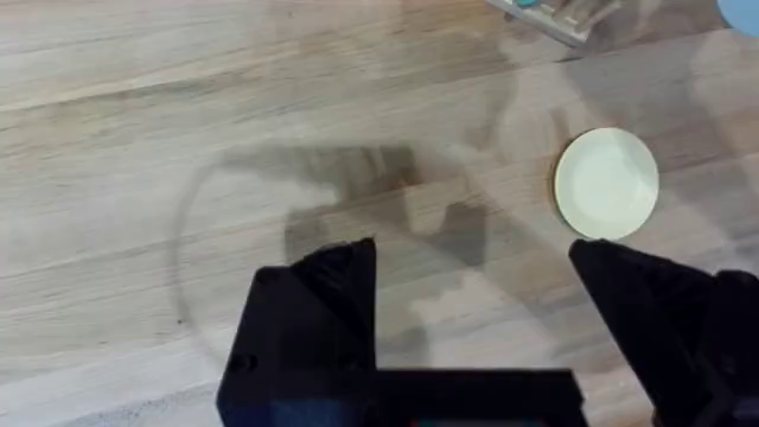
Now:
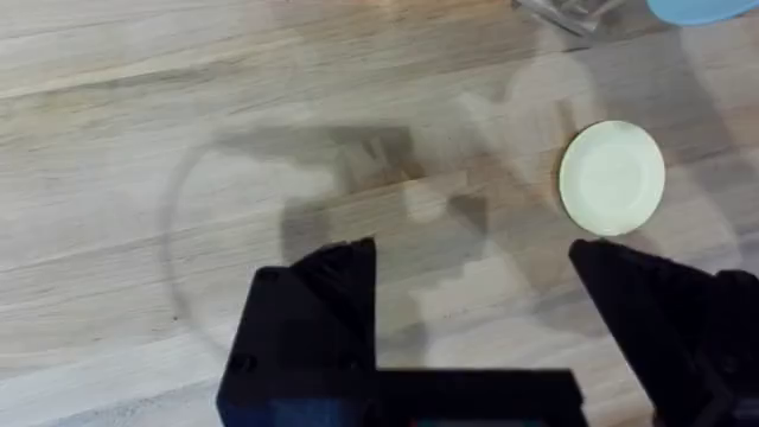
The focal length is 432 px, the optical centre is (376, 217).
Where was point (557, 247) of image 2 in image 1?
[554, 250]
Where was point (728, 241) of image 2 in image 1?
[724, 246]
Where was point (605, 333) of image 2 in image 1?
[604, 338]
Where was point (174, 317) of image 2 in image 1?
[179, 320]
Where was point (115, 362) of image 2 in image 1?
[121, 365]
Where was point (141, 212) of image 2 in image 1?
[148, 218]
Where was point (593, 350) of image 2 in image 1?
[592, 354]
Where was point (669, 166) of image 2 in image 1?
[663, 172]
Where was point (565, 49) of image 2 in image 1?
[558, 59]
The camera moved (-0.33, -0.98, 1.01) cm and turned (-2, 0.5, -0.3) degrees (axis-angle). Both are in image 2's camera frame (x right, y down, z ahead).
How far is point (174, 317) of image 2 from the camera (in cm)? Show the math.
Match in image 1: (179, 320)
Lens distortion: small
With the camera's turn undone = (179, 320) rotated by (2, -0.5, 0.3) degrees = (175, 304)
Disparity in y = 304 - 317 = -13 px
Pixels from centre = 304 - 217 = 87 px
Depth = (focal length * move down - pixels from centre * move ahead) / disparity = (432 * (-0.98) - 87 * 1.01) / (-13) = (-423.36 - 87.87) / (-13) = -511.23 / (-13) = 39.3 cm
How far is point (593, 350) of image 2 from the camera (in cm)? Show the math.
Match in image 1: (592, 354)
Lens distortion: small
With the camera's turn undone = (592, 354) rotated by (2, -0.5, 0.3) degrees = (584, 338)
Disparity in y = 338 - 350 = -12 px
Pixels from centre = 338 - 217 = 121 px
Depth = (focal length * move down - pixels from centre * move ahead) / disparity = (432 * (-0.98) - 121 * 1.01) / (-12) = (-423.36 - 122.21) / (-12) = -545.57 / (-12) = 45.5 cm
